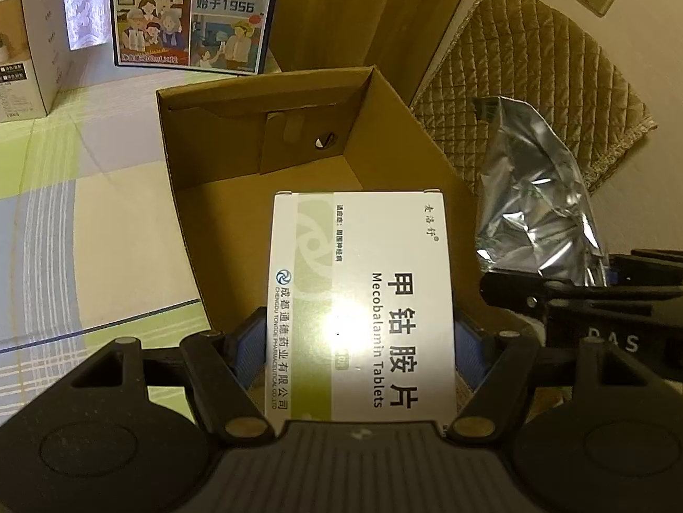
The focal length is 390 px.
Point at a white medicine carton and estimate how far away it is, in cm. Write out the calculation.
Pixel: (361, 340)
Opposite edges: (267, 313), (452, 310)
Size in the image = √((452 - 267)² + (313 - 310)²) = 185 px
Physical size ≈ 6.3 cm
Depth = focal length × physical size / size in the image = 390 × 6.3 / 185 = 13.3 cm
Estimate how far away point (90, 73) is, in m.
0.426
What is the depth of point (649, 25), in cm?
44.5
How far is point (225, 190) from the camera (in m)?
0.391
